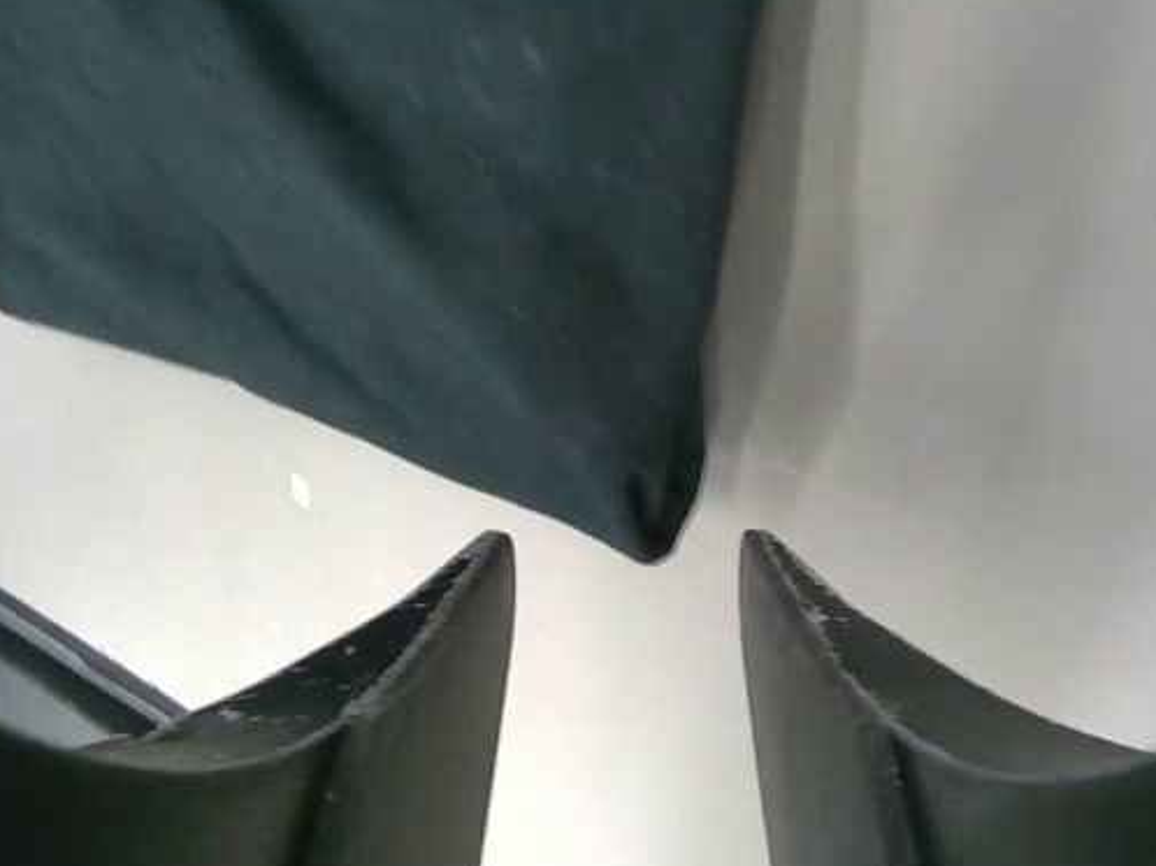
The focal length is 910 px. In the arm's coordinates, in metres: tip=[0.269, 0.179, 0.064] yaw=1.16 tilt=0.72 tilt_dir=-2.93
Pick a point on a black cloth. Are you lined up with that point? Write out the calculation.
Black cloth: pixel (360, 140)
Going straight down, the gripper lands at: (744, 453)
Gap right in the image ≈ -0.079 m
Gap up in the image ≈ 0.063 m
Image right, in the arm's axes = (cos(yaw), sin(yaw)) = (cos(1.16), sin(1.16)) = (0.399, 0.917)
Image up, in the arm's axes = (-sin(yaw), cos(yaw)) = (-0.917, 0.399)
Move = gap right × image right + gap up × image up = -0.079 × (0.399, 0.917) + 0.063 × (-0.917, 0.399) = (-0.089, -0.047) m
Goal = tip + move = (0.269, 0.179) + (-0.089, -0.047) = (0.180, 0.132) m
Length of the move = √((-0.089)² + (-0.047)²) = 0.101 m
Lined up (within 0.02 m)? 0.101 ≥ 0.02, so no
